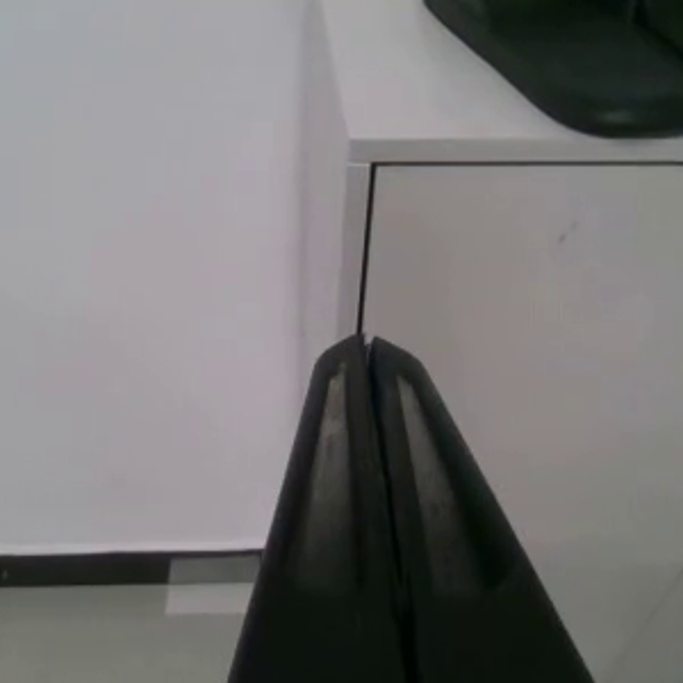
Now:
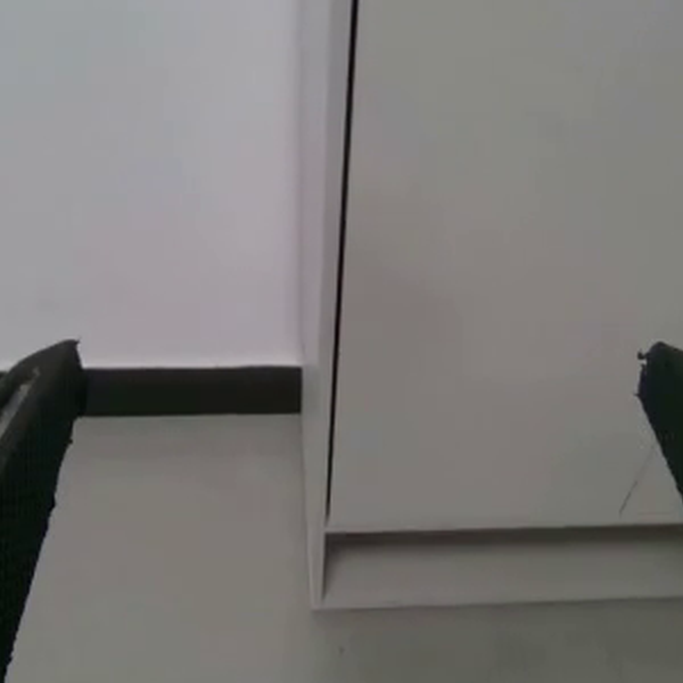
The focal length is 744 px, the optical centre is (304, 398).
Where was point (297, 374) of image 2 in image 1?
hidden
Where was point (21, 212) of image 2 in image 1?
[61, 451]
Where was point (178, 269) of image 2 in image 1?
[196, 487]
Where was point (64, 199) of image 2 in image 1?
[99, 442]
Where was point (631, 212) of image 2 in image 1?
[569, 600]
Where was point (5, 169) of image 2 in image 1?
[49, 424]
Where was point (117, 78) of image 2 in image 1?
[149, 366]
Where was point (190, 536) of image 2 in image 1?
out of view
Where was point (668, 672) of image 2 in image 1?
out of view
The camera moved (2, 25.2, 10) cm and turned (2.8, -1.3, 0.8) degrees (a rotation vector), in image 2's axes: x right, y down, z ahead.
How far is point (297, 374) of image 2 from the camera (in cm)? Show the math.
In image 1: hidden, so can't triangulate
Depth ≈ 76.2 cm
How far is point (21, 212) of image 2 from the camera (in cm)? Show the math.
In image 1: (61, 451)
Lens distortion: small
With the camera's turn undone = (61, 451) rotated by (-2.8, 1.3, -0.8) degrees = (79, 490)
Parallax in y = 490 − 212 = 278 px
Pixels from centre = 490 − 398 = 92 px
Depth = (focal length × move down − pixels from centre × move ahead) ÷ parallax = (744 × 25.2 − 92 × 10) ÷ 278 = (18748.8 − 920) ÷ 278 = 17828.8 ÷ 278 = 64.1 cm
